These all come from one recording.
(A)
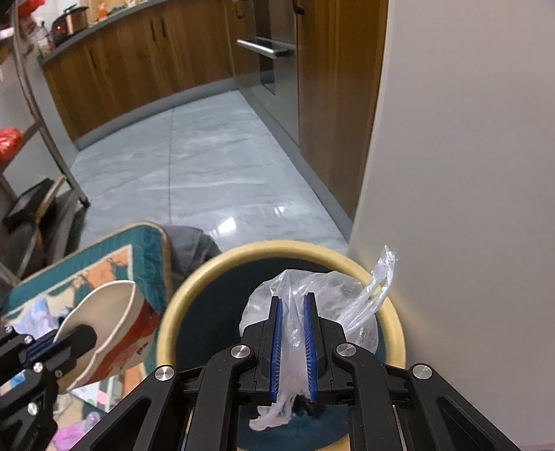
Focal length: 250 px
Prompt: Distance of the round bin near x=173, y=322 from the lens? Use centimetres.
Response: 24.4

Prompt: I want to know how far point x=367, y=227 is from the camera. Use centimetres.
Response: 25.0

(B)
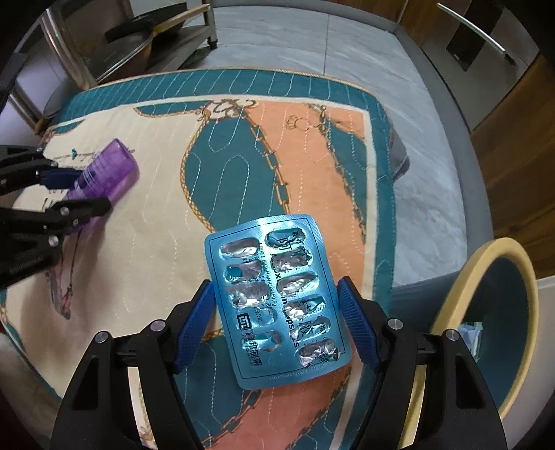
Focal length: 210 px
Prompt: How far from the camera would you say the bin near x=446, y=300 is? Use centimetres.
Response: 10.4

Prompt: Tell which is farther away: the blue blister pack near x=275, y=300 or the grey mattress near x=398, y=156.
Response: grey mattress

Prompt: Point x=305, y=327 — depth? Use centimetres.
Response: 10.5

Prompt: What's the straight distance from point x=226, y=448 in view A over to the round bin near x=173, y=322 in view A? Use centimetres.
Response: 23.6

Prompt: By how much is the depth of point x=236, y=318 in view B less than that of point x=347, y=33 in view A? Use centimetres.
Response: 18.9

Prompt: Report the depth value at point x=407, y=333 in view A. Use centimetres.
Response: 22.0

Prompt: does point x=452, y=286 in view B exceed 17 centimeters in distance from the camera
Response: No.

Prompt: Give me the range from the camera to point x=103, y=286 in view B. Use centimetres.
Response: 11.9

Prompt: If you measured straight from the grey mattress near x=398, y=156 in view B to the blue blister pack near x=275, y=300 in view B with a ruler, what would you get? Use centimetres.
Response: 25.3

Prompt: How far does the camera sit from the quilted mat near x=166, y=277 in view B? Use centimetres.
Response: 12.5

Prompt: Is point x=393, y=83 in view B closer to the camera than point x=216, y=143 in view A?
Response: Yes.

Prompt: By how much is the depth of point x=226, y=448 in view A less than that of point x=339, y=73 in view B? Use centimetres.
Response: 49.7

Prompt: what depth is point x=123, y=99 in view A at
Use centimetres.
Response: 120.7

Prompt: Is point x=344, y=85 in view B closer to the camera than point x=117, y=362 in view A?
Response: No.

